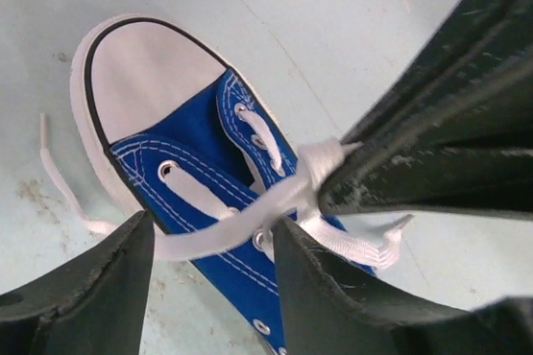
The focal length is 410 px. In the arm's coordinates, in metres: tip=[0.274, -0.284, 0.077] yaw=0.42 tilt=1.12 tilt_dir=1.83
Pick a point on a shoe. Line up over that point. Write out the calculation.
Shoe: at (182, 149)
Going straight down, the gripper lands at: (209, 225)
Error right in the image ≈ -0.004 m
Error up in the image ≈ 0.035 m
Image right, in the arm's axes = (cos(yaw), sin(yaw)) = (cos(0.42), sin(0.42)) = (0.913, 0.408)
Image up, in the arm's axes = (-sin(yaw), cos(yaw)) = (-0.408, 0.913)
Move = error right * image right + error up * image up = -0.004 * (0.913, 0.408) + 0.035 * (-0.408, 0.913) = (-0.018, 0.030) m
Target = tip + move = (0.274, -0.284) + (-0.018, 0.030) = (0.256, -0.254) m
Length of the move = sqrt((-0.018)^2 + 0.030^2) = 0.035 m
Lined up to begin with (within 0.02 m)? 0.035 >= 0.02, so no
